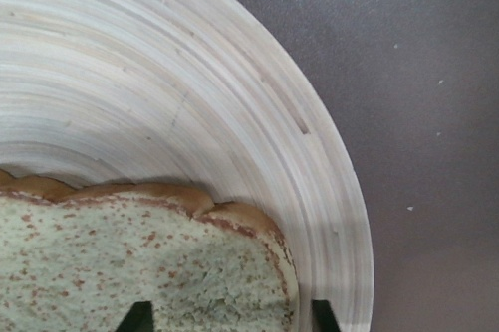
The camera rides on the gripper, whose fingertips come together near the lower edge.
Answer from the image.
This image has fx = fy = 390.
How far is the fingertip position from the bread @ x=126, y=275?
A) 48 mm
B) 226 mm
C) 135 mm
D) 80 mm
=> A)
